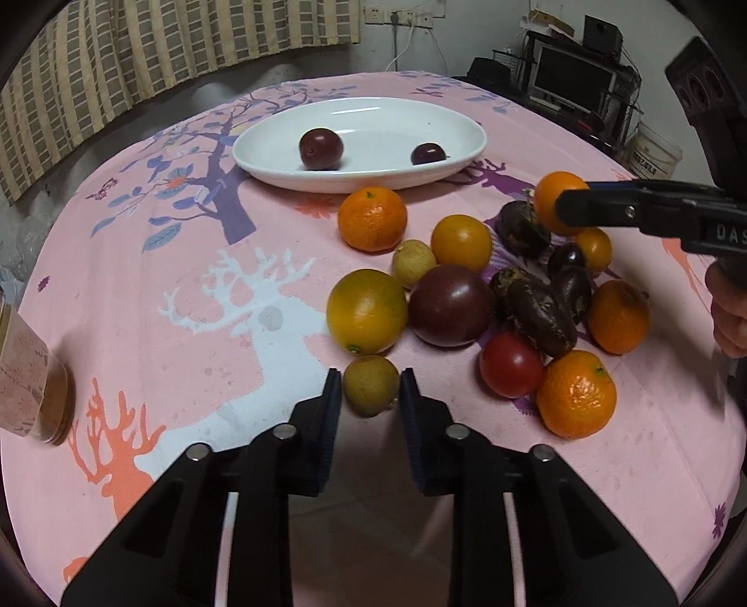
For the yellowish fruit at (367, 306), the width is 3.5 cm.
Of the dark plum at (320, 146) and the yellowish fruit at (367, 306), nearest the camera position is the yellowish fruit.
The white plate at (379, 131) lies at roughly 29.7 cm from the camera.
